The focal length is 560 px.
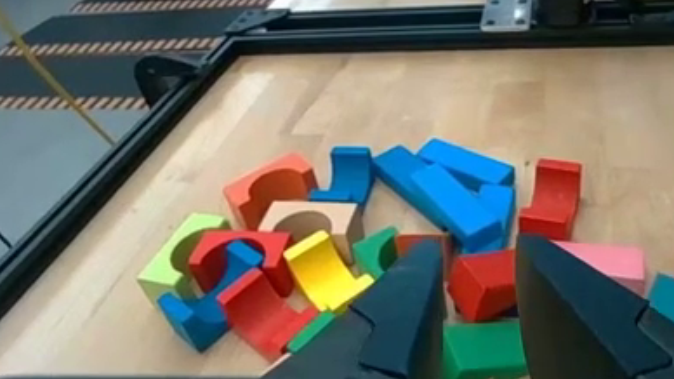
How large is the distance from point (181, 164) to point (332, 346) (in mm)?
472

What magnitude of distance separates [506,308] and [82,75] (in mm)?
3034

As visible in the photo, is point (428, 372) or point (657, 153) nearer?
point (428, 372)

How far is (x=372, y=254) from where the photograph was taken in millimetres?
339

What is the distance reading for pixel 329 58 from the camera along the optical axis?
0.625 meters

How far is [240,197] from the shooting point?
1.345 feet

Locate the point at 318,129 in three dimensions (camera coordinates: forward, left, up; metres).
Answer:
(0.517, 0.015, 0.054)

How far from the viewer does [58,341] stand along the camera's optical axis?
0.384m

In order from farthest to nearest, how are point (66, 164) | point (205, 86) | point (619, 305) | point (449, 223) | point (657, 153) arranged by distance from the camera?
point (66, 164), point (205, 86), point (657, 153), point (449, 223), point (619, 305)

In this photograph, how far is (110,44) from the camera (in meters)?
3.249

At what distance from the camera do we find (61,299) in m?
0.414

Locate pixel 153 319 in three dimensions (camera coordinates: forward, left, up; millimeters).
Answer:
(381, 114, -82)

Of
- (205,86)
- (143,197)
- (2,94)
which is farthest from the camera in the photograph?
(2,94)

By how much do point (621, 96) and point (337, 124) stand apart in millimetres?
253

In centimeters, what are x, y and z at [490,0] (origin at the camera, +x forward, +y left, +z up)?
(60.5, -17.1, 21.1)

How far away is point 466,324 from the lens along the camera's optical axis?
31.4 centimetres

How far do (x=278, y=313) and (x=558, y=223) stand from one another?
0.585 feet

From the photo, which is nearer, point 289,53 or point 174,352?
point 174,352

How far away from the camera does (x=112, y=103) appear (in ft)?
8.688

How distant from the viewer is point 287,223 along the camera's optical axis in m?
0.385

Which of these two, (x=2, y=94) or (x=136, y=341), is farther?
(x=2, y=94)

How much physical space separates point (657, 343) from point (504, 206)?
0.313 meters

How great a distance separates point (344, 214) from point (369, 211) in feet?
0.150
